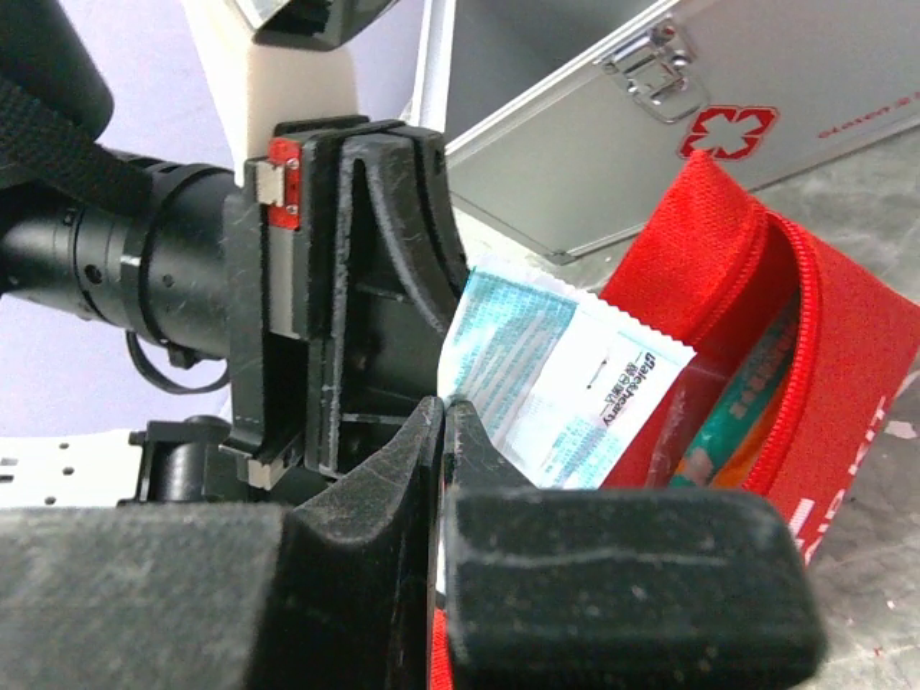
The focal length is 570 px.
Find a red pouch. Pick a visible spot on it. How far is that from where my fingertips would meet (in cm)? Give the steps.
Where the fingertips would meet: at (458, 404), depth ≈ 14.9 cm
Red pouch: at (716, 262), depth ≈ 14.2 cm
Forward = object depth - fingertip depth = 14.2 - 14.9 = -0.7 cm
Right of the fingertips ≈ 6.5 cm
Down from the fingertips ≈ -3.7 cm
Distance = √(forward² + right² + down²) = √((-0.7)² + 6.5² + (-3.7)²) = 7.5 cm
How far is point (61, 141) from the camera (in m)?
0.14
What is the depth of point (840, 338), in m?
0.14
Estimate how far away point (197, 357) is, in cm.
18.5
